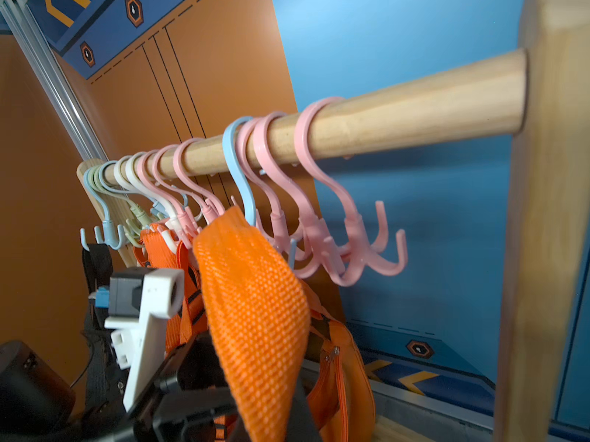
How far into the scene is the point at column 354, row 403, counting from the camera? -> The depth of the point at column 354, row 403 is 8.6 cm.
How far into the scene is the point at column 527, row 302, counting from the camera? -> The depth of the point at column 527, row 302 is 11.9 cm.
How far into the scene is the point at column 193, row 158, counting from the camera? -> The depth of the point at column 193, row 158 is 21.0 cm.
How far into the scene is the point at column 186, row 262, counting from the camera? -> The depth of the point at column 186, row 262 is 29.7 cm.
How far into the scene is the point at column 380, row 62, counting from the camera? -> The depth of the point at column 380, row 62 is 31.8 cm.
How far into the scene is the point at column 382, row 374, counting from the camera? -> The depth of the point at column 382, row 374 is 58.0 cm.
